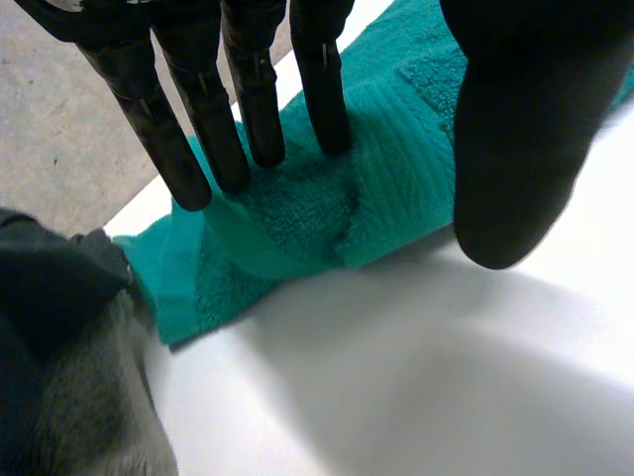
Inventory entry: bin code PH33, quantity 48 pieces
Work out how far the spot at pixel (50, 263) is from the camera's viewpoint. Measure in centimeters. No need to be exact. Number only.
14

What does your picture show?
It shows black robotic fingers over a teal cloth on a white surface, with some dark and grey fabric at the lower left.

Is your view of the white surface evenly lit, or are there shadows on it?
It's unevenly lit, with soft grey shadows across the white surface.

What distance is the spot at pixel (35, 228) from the camera at in centimeters? No need to be exact. Number only.
15

I need to know which of the spot at pixel (71, 150) and the point near (90, 407) is farther from the camera.
spot at pixel (71, 150)

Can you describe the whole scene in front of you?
A teal towel-like cloth with ribbed bands lies along the edge of a smooth white surface, with my black fingers reaching over it from the top. Dark and grey fuzzy fabric is at the lower left, and a speckled grey-beige floor shows at the upper left.

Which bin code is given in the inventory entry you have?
The bin code is PH33.

Can you tell how far the spot at pixel (181, 381) is from the camera in centimeters? No need to be exact. Number only.
18

